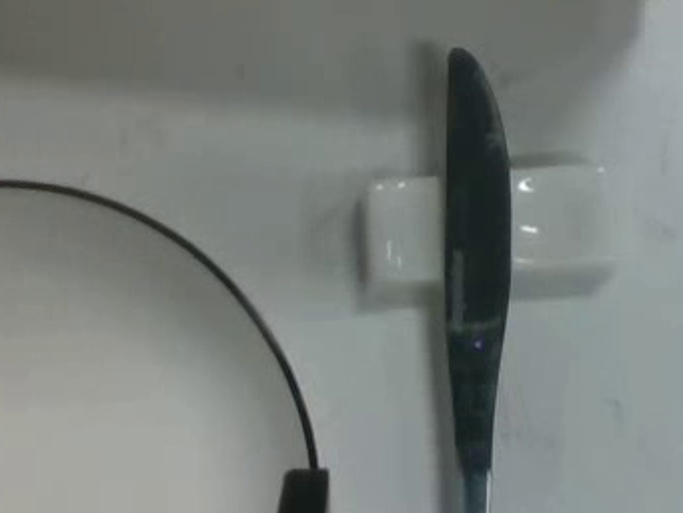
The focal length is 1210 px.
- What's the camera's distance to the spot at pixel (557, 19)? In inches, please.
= 14.7
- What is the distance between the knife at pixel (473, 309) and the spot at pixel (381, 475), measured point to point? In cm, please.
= 5.6
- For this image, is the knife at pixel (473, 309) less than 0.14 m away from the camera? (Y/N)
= N
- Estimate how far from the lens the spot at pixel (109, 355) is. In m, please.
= 0.358
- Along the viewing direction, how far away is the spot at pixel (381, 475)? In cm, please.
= 35.1
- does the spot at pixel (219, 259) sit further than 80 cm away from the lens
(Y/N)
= N
